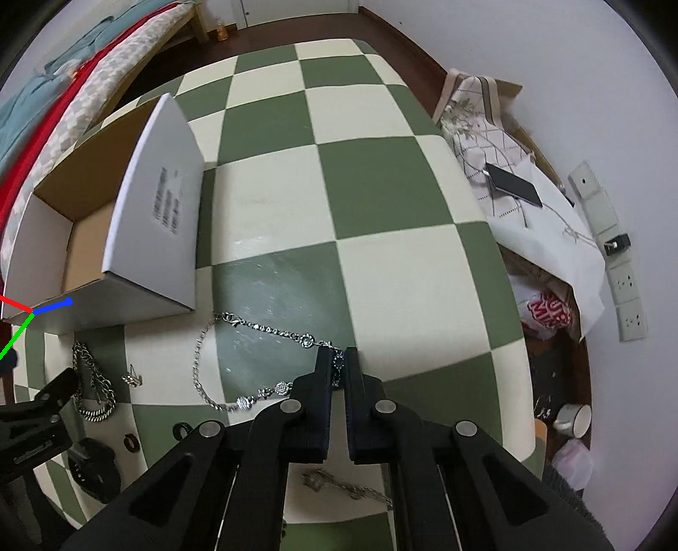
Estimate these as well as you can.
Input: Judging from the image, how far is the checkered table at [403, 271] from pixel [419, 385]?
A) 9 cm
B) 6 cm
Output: B
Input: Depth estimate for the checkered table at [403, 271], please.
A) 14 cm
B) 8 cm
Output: A
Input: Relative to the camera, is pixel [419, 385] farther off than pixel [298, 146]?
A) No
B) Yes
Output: A
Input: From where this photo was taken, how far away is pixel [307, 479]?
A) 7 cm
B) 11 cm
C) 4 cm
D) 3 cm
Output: B
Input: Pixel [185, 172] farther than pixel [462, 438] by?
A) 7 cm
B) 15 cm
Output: A
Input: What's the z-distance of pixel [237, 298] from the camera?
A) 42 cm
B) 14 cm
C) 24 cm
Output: B
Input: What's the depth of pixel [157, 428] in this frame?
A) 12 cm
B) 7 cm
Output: A
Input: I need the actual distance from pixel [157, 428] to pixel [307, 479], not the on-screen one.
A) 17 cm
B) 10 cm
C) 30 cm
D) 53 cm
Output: B
